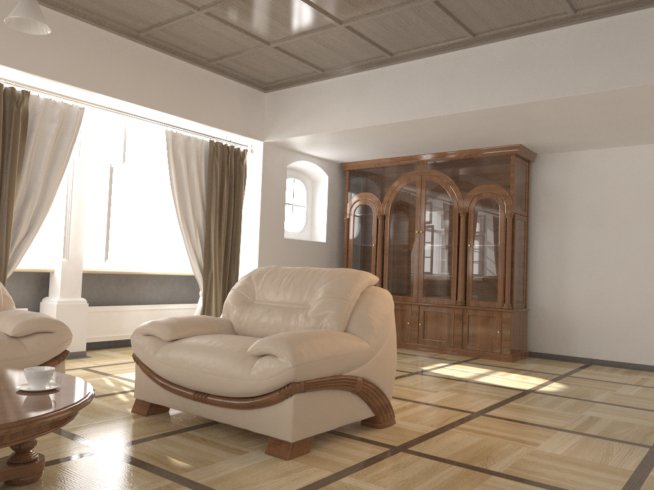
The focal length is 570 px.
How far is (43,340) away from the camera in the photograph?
3212mm

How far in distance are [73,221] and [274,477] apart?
368 cm

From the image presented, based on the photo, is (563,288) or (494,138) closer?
(494,138)

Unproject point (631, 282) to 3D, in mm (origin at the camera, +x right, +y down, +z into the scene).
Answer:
(3125, 390, 5815)

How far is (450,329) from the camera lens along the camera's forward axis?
634cm

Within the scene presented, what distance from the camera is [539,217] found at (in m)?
6.41

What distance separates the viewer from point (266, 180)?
21.0ft

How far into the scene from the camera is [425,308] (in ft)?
21.5

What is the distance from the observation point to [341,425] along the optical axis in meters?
2.91

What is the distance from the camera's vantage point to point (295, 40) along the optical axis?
4.95 m

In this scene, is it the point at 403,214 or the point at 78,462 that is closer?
the point at 78,462

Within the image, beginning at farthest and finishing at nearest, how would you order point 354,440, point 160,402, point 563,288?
point 563,288 → point 160,402 → point 354,440

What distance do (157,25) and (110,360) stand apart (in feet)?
9.70

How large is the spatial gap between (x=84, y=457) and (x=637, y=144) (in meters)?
5.74

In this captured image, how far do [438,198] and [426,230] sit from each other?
39 cm

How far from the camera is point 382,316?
10.7ft

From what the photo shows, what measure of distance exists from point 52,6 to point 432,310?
15.5 ft

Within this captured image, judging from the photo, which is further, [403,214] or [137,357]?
[403,214]

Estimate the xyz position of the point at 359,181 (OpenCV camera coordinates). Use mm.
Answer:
(423, -817, 7282)

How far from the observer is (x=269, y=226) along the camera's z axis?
6441 millimetres

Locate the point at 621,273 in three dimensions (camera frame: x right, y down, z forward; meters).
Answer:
(3.06, 0.29, 5.87)

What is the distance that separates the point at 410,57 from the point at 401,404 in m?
3.12

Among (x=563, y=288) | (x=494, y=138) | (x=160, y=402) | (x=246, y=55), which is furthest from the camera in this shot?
(x=563, y=288)
